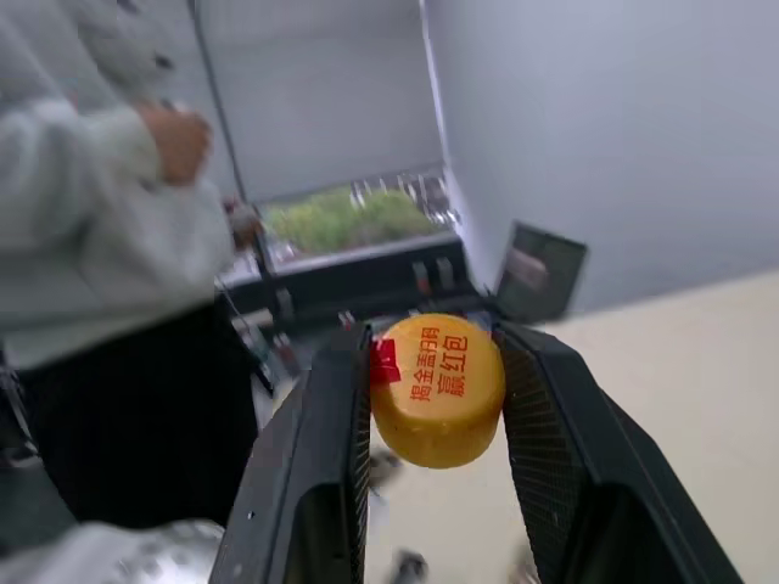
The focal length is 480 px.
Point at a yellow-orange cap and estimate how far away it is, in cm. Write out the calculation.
Location: (437, 387)
Edges: (438, 314), (438, 467)
Size in pixels = 467 - 314 = 153 px
Real size ≈ 3.0 cm
Depth = focal length · real size / size in pixels = 480 · 3.0 / 153 = 9.4 cm
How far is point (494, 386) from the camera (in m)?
0.089
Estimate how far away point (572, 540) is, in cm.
6.5
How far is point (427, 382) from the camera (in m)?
0.090
